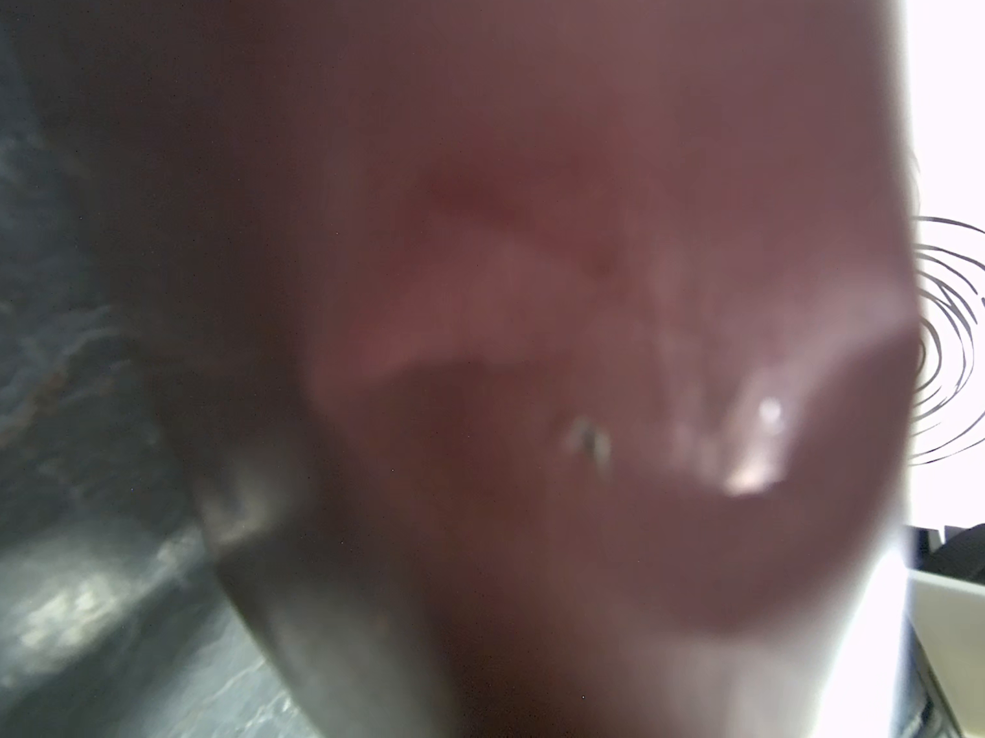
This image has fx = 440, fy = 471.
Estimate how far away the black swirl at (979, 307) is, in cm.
53.3
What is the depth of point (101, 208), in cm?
6.4
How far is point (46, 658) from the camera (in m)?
0.06
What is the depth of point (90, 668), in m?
0.07
